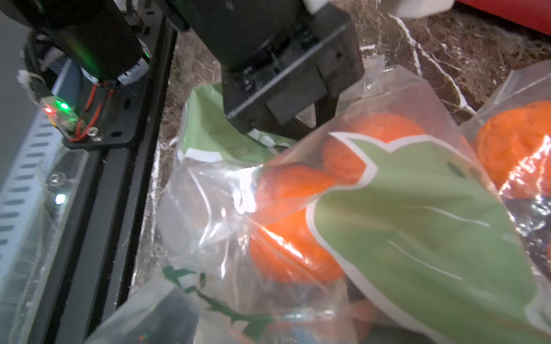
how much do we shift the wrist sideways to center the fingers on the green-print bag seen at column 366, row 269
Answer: right 3.7 cm
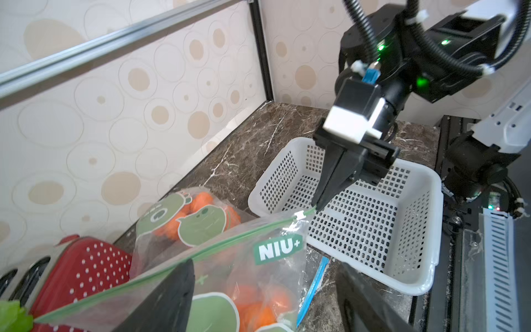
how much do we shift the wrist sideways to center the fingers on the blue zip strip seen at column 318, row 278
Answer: right 11.7 cm
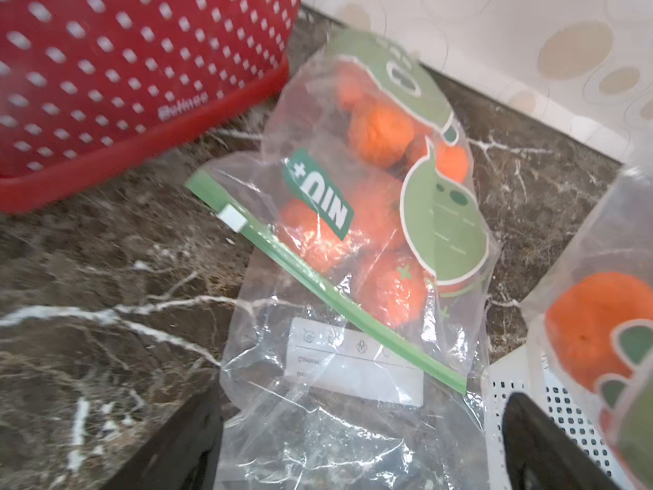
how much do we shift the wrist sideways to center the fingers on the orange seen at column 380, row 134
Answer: right 1.9 cm
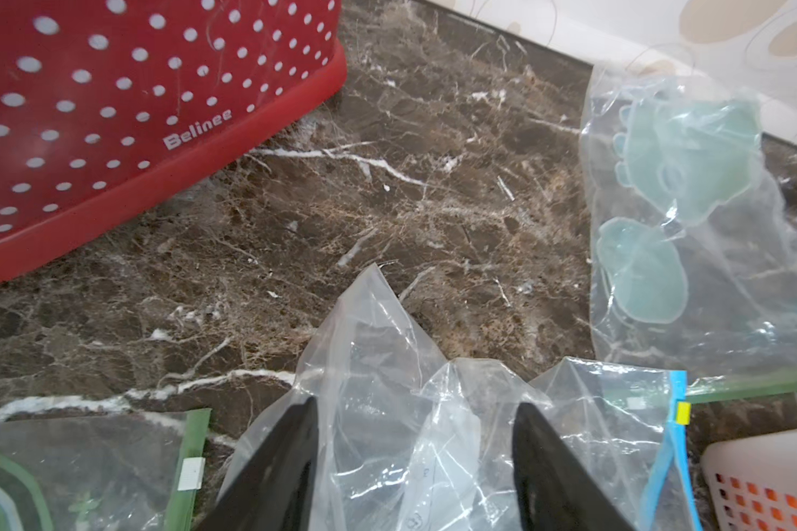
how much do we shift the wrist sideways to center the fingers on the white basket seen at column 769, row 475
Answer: right 24.6 cm
